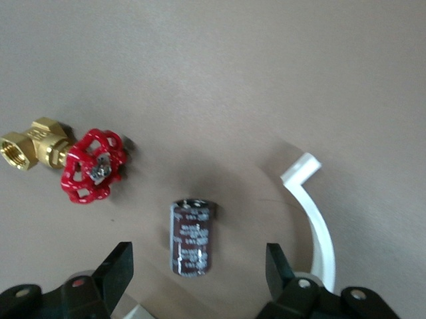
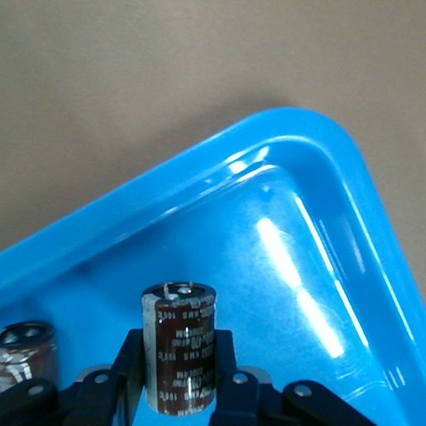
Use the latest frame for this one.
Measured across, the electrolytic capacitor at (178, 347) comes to 2.8 centimetres.
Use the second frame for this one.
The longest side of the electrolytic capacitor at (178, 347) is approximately 5.1 centimetres.
